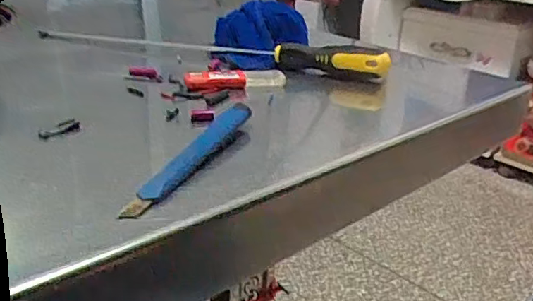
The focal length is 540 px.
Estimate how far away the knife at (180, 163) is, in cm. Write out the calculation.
Edges: (128, 218), (248, 106)
True span parallel to the image plane: about 9.7 cm
Span in pixels = sqrt((248 - 128)^2 + (218 - 106)^2) = 164 px
Depth = focal length * true span / span in pixels = 540 * 9.7 / 164 = 31.9 cm
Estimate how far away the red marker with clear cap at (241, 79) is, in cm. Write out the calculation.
Edges: (184, 81), (286, 79)
True span parallel to the image plane: about 8.6 cm
Span in pixels = sqrt((286 - 184)^2 + (81 - 79)^2) = 102 px
Depth = focal length * true span / span in pixels = 540 * 8.6 / 102 = 45.5 cm
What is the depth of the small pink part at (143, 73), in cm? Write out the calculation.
Edges: (128, 69), (157, 74)
True span parallel to the image plane: about 2.6 cm
Span in pixels = sqrt((157 - 128)^2 + (74 - 69)^2) = 29 px
Depth = focal length * true span / span in pixels = 540 * 2.6 / 29 = 48.4 cm
